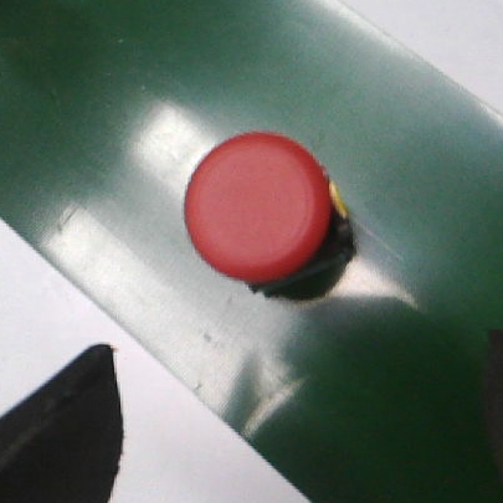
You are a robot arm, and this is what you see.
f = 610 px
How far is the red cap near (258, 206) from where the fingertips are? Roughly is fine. 0.04 metres.
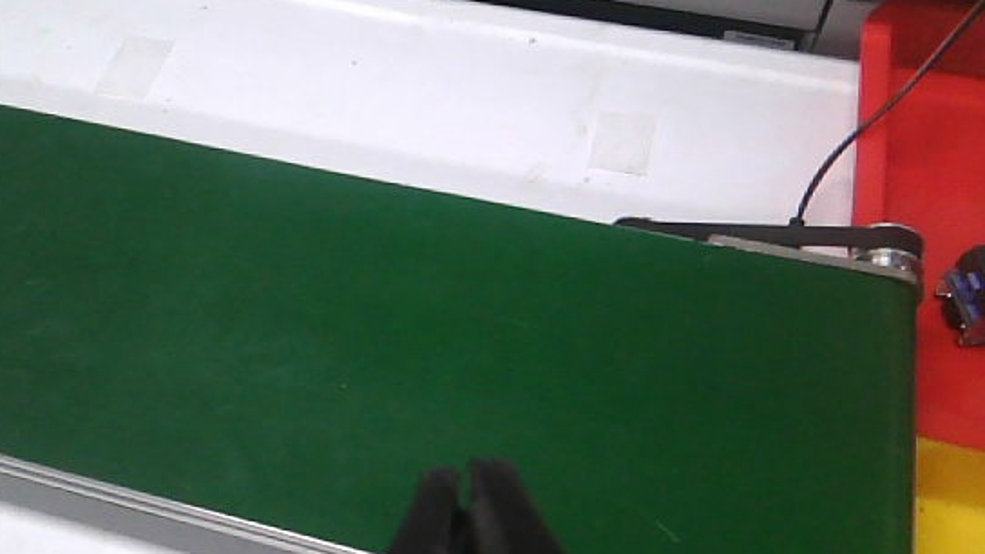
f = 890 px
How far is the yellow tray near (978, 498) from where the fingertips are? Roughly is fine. 0.31 metres.
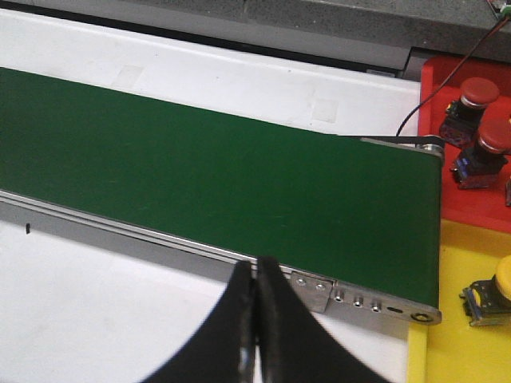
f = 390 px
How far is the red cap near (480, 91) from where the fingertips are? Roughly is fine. 0.40 metres.
